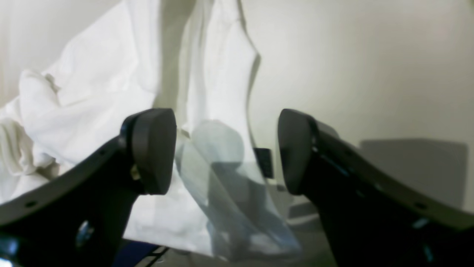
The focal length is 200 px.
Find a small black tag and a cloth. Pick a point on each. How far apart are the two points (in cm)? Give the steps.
Small black tag: at (262, 152), depth ≈ 13.2 cm
Cloth: at (104, 82), depth ≈ 17.1 cm
Gap in the image plane ≈ 14.0 cm
Depth gap = 17.1 − 13.2 = 3.9 cm
Straight-line distance = √(gap in the image plane² + depth gap²) = √(14.0² + 3.9²) = 14.5 cm
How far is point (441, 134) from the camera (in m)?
0.10
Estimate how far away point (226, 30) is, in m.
0.14
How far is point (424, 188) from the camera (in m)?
0.10
